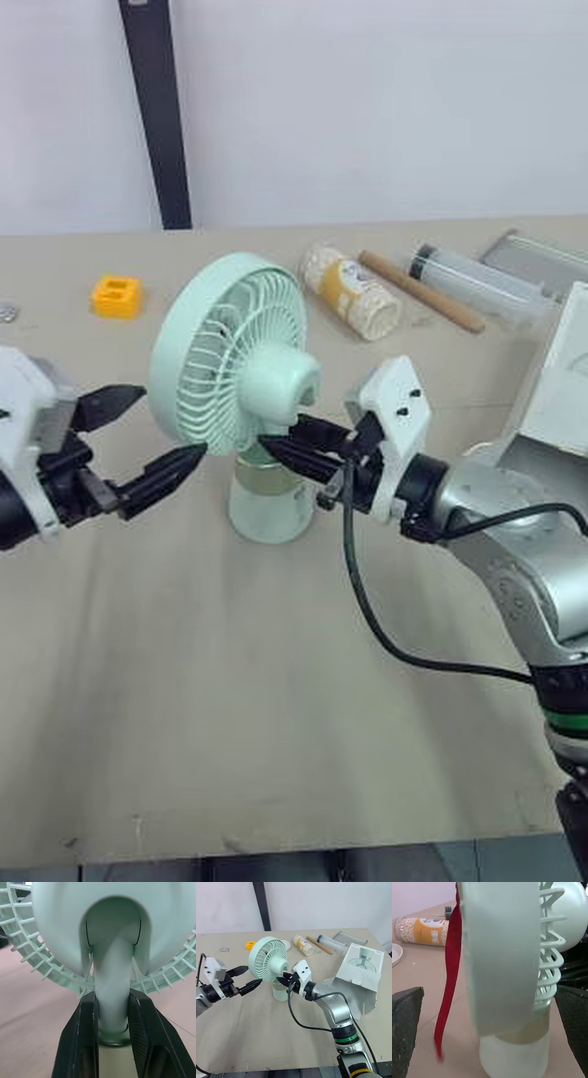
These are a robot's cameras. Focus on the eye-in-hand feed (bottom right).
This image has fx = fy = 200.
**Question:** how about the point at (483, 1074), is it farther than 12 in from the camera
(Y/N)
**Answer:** N

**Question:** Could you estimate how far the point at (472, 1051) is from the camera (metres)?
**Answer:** I'd estimate 0.247 m.

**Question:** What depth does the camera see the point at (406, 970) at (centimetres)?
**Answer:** Roughly 37.7 cm from the viewpoint.

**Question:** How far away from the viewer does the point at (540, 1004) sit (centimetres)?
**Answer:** The camera is 9.7 cm from the point at (540, 1004).

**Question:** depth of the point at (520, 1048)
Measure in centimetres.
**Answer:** Somewhere near 18.1 cm.

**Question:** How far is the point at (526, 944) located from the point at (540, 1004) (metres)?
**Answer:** Just about 0.039 m.

